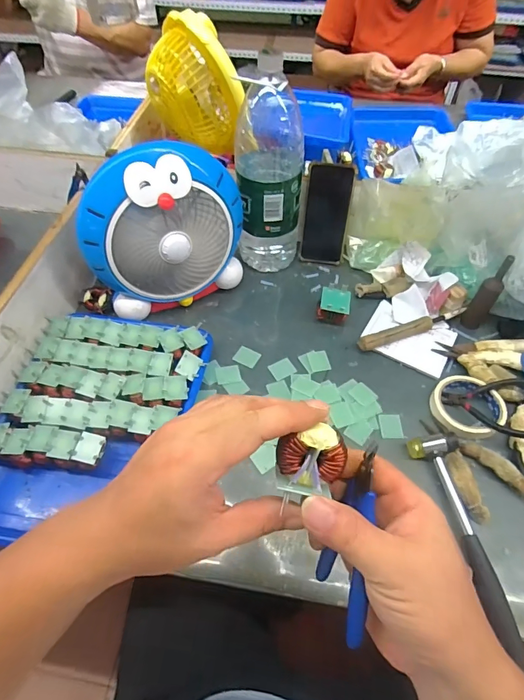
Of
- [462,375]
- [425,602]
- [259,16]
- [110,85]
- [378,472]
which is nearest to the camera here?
[425,602]

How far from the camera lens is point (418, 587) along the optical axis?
225mm

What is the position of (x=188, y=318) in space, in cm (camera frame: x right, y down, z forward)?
(-12.2, -5.2, 68.4)

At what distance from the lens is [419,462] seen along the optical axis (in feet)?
1.750

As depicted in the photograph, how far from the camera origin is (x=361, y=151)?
95.8 cm

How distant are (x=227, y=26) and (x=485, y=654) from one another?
265.1cm

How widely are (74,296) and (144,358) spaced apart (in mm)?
212

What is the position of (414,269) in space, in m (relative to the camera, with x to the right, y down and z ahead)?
(0.258, -0.135, 0.693)

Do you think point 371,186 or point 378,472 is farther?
point 371,186

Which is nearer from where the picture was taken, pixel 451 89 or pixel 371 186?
pixel 371 186

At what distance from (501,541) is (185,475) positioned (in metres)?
0.441

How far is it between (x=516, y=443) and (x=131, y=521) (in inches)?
19.96

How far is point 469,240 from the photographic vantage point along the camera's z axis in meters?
0.648

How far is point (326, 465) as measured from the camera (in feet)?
0.818

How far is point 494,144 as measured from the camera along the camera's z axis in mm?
687

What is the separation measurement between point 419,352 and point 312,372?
0.171m

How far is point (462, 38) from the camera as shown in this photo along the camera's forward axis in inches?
47.14

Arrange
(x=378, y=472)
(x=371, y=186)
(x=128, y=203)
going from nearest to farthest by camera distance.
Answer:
(x=378, y=472)
(x=128, y=203)
(x=371, y=186)

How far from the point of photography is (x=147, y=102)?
2.780 ft

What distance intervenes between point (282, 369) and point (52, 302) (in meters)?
0.370

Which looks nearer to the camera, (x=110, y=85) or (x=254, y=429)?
(x=254, y=429)

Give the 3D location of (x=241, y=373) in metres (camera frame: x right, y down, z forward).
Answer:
(-0.030, 0.036, 0.620)

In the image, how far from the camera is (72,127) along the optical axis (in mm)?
759
